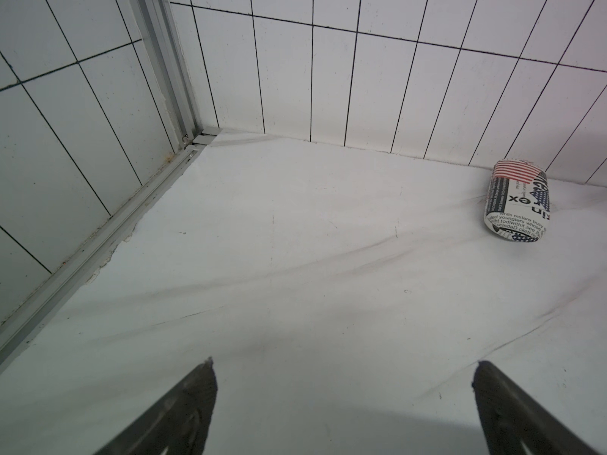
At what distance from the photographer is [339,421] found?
0.155m

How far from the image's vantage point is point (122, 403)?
168mm

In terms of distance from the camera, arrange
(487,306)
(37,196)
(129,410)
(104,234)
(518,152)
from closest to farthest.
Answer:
(129,410) → (487,306) → (37,196) → (104,234) → (518,152)

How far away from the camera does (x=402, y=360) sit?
6.92 inches

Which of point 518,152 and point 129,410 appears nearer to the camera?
point 129,410

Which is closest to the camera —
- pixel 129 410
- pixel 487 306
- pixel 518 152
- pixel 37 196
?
pixel 129 410

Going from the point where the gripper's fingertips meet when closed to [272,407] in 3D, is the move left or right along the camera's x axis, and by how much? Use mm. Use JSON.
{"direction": "left", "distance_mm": 32}

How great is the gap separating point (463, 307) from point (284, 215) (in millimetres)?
189

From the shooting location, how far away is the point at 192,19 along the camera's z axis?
1.192 feet

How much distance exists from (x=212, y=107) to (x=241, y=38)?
112mm

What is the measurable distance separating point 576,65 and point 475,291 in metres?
0.328

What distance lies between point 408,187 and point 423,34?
18.3 centimetres

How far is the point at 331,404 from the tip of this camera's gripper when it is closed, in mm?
86

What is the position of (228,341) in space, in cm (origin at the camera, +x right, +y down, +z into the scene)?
(-5.1, 7.6, 19.0)

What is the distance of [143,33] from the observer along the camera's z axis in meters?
0.361

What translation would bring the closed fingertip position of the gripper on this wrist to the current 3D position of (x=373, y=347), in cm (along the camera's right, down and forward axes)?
(3.9, 3.2, 8.9)

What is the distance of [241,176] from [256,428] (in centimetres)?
24.0

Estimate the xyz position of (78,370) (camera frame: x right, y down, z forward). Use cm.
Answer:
(-13.8, 8.4, 18.1)

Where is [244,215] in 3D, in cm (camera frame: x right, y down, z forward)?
(-5.8, -1.2, 27.7)

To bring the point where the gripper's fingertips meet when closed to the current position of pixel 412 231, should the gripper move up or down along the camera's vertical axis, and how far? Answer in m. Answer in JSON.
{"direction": "up", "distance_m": 0.046}

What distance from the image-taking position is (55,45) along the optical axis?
27.4cm

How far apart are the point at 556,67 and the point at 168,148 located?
1.834 feet

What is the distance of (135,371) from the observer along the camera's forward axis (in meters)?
0.179

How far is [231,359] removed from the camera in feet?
0.594

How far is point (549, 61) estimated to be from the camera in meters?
0.289

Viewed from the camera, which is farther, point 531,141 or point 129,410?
point 531,141

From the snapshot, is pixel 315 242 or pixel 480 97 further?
pixel 480 97
